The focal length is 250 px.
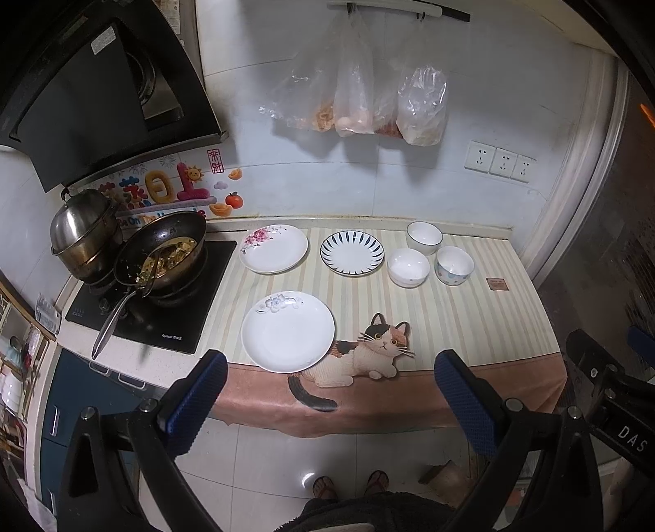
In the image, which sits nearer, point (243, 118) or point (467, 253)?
point (243, 118)

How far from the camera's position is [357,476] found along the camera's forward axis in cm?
87.9

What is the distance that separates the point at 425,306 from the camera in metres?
0.618

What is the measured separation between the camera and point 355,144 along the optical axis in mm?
633

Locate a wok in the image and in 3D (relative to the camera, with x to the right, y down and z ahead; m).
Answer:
(162, 255), at (-0.511, -0.036, 0.659)

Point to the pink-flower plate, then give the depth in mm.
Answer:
(274, 248), 779 mm

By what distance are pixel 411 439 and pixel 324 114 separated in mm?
1384

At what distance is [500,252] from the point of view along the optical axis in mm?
755

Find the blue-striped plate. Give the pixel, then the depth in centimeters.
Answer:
(352, 252), 75.5 centimeters

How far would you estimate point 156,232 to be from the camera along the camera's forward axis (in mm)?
692

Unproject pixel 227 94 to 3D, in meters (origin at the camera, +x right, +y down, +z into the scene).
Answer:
(-0.266, -0.461, 0.519)

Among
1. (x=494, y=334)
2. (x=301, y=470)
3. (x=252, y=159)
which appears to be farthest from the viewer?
(x=301, y=470)

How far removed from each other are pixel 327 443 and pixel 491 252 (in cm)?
110.9

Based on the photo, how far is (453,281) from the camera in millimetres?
635

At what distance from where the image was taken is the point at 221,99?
1.734 feet

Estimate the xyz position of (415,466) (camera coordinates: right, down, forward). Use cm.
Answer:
(43.7, 98.2, 88.8)

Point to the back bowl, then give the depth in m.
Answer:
(424, 238), 0.763 m

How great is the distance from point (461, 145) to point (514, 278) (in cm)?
46.0

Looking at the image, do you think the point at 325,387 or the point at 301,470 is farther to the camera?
the point at 301,470

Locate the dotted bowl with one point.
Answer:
(454, 266)

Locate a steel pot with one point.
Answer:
[84, 235]

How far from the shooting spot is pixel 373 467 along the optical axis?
0.910 meters

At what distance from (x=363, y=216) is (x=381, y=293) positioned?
284 mm
